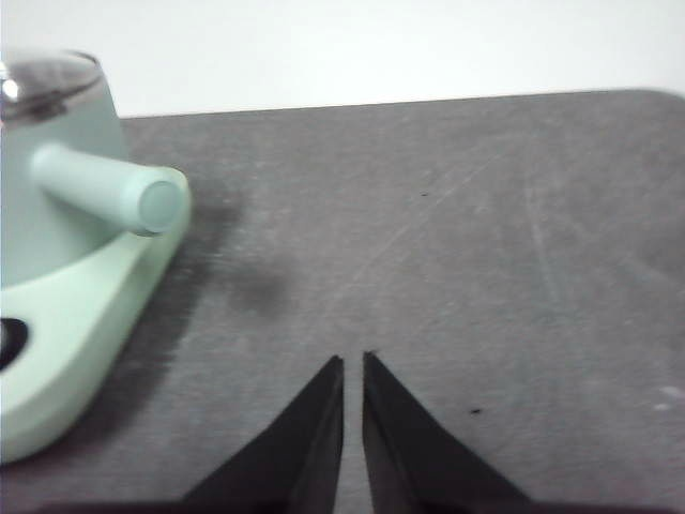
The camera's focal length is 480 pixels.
Quick one: depth of the spot at pixel (410, 259)?
A: 21.8 inches
B: 6.1 inches
C: 9.4 inches
D: 14.3 inches
Answer:
D
Quick one: depth of the spot at pixel (359, 304)?
A: 3.2 inches
B: 1.6 inches
C: 12.7 inches
D: 6.4 inches
Answer:
C
Quick one: depth of the spot at pixel (431, 332)?
A: 18.9 inches
B: 30.3 inches
C: 11.7 inches
Answer:
C
Quick one: depth of the spot at pixel (289, 250)?
A: 15.1 inches
B: 9.7 inches
Answer:
A
Quick one: depth of the spot at pixel (647, 333)?
A: 24.0 inches
B: 11.3 inches
C: 2.5 inches
D: 5.3 inches
Answer:
B
Quick one: depth of the spot at pixel (602, 223)?
A: 29.5 inches
B: 15.4 inches
Answer:
B
Let me know the depth of the spot at pixel (349, 206).
A: 17.2 inches
B: 8.9 inches
C: 33.5 inches
D: 65.2 inches
Answer:
A
